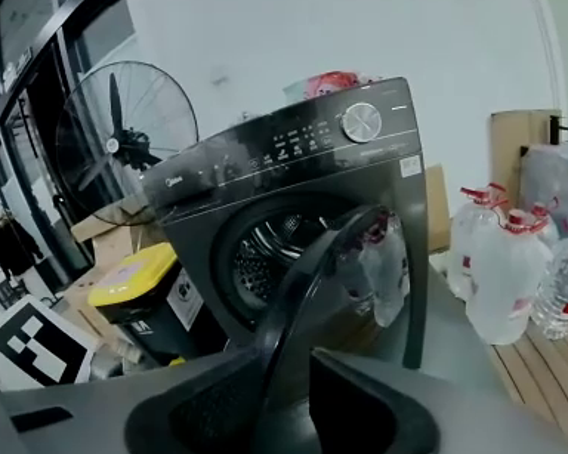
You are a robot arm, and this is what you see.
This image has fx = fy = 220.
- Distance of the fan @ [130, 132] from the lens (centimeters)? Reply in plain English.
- 89.0 centimeters from the camera.
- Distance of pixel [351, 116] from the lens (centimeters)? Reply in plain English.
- 33.2 centimeters from the camera.
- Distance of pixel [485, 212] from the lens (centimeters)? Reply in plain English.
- 70.0 centimeters from the camera.
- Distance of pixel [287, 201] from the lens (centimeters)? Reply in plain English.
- 41.6 centimeters from the camera.
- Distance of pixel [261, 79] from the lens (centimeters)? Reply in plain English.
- 97.5 centimeters from the camera.
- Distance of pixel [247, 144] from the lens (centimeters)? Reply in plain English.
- 38.4 centimeters from the camera.
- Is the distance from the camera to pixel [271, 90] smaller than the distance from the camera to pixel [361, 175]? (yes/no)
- No
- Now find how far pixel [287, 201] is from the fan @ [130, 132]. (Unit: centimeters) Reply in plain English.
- That's roughly 94.7 centimeters.
